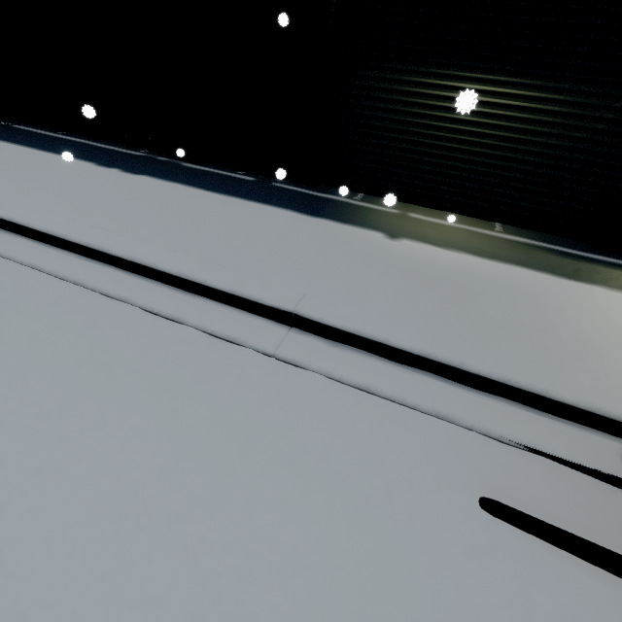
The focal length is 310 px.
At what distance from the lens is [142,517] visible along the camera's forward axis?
5.82ft

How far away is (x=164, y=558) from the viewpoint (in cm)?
164

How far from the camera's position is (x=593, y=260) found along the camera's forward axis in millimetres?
4742

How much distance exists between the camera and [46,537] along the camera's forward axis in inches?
65.5

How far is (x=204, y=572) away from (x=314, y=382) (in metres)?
1.41

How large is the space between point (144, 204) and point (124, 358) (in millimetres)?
2989

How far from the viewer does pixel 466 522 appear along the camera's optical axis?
1936 mm

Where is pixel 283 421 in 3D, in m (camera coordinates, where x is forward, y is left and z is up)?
(2.35, 0.21, -0.83)

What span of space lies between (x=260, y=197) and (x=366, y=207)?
1.90 m

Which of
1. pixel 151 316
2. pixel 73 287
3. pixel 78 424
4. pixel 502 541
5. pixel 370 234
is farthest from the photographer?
pixel 370 234

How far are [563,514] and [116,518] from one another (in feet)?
9.04

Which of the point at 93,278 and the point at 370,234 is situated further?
the point at 370,234

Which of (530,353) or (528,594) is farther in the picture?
(530,353)

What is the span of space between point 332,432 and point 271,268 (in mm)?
1988

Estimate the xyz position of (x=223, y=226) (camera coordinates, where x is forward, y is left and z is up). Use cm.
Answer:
(432, 122, 117)

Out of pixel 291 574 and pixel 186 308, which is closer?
pixel 291 574

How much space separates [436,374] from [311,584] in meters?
1.82

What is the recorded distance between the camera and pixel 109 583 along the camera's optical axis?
5.06 feet

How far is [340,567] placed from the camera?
1.69m

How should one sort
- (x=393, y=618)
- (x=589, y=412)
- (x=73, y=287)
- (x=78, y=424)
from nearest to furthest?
(x=393, y=618)
(x=78, y=424)
(x=589, y=412)
(x=73, y=287)

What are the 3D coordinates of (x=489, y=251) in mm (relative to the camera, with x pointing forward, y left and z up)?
(4621, -2650, 888)

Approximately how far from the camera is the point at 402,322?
297 centimetres

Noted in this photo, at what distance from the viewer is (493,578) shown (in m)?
1.72
